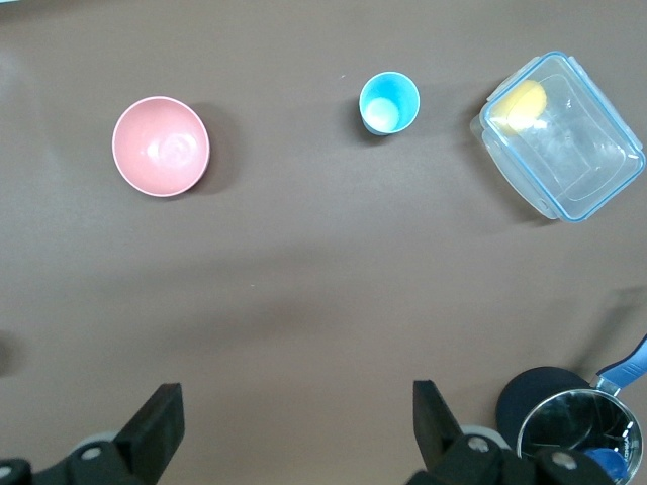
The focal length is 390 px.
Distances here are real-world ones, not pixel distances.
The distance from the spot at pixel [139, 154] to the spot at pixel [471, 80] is 49 centimeters.
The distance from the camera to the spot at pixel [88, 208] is 59 centimeters.
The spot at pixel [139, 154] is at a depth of 56 centimeters.
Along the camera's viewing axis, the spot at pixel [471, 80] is 56 centimeters out.
